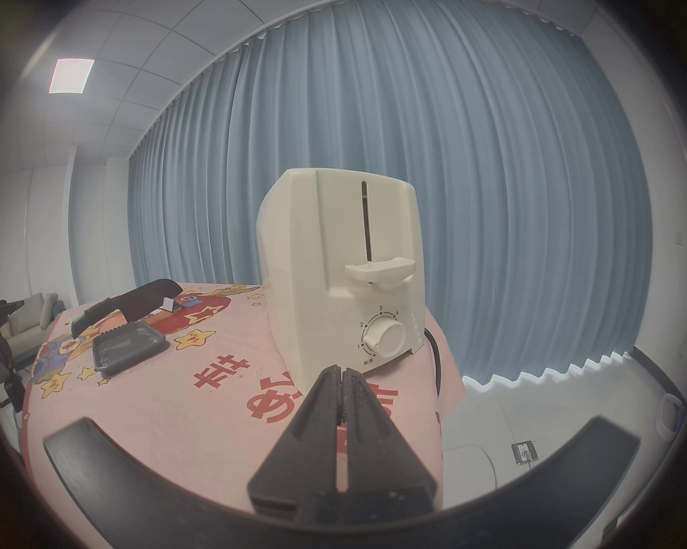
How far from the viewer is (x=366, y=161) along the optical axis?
77.6 centimetres

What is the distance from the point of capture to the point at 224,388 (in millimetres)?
127

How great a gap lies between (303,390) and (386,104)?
102.6cm

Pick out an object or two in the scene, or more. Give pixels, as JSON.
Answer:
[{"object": "floor socket", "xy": [523, 452]}, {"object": "grey armchair", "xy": [33, 312]}]

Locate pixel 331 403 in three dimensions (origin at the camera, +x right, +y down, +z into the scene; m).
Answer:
(-0.005, 0.051, 0.064)

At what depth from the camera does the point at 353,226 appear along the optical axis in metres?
0.124

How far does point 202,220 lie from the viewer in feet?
3.924

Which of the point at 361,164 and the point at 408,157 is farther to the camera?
the point at 361,164

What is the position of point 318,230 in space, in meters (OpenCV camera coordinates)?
(-0.015, -0.027, 0.110)

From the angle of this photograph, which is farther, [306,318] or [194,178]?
[194,178]

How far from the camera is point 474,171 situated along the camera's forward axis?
58.5 centimetres

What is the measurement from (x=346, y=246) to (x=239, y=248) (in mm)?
1193

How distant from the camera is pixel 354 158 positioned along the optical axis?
78.2cm

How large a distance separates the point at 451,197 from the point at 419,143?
0.272m

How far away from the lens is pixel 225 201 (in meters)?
1.071

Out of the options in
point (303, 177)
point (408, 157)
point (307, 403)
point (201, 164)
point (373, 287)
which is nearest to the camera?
point (307, 403)

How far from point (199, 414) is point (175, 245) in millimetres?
2053

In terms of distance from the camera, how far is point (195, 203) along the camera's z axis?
119.7 centimetres
